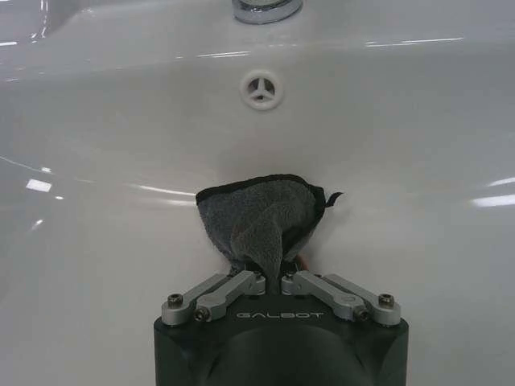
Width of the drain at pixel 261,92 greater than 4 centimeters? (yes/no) no
